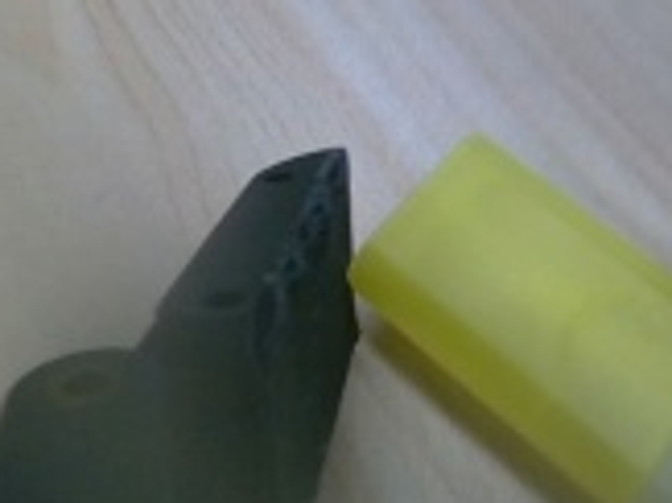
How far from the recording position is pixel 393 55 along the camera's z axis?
13.1 centimetres

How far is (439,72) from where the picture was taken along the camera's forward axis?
0.423ft

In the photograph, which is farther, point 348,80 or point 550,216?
point 348,80

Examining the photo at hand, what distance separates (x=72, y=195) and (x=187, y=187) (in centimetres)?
1.6

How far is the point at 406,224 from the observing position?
9.4cm

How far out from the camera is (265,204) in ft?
0.286

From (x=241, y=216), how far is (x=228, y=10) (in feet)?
0.211

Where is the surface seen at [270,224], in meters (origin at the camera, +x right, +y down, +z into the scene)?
(-0.005, -0.003, 0.082)

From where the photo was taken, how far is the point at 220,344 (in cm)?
6.9

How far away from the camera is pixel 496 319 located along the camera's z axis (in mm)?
102

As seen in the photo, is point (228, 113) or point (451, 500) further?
point (228, 113)

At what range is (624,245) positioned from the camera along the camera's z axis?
10.4 centimetres

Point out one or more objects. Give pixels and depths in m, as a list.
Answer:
- yellow highlighter (595, 360): 0.098 m

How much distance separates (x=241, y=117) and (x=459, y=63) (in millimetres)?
32

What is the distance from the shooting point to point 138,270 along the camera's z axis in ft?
0.412

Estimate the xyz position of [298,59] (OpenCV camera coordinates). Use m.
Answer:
(-0.005, -0.029, 0.134)

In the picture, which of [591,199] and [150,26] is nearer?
[591,199]

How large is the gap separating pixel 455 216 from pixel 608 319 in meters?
0.021
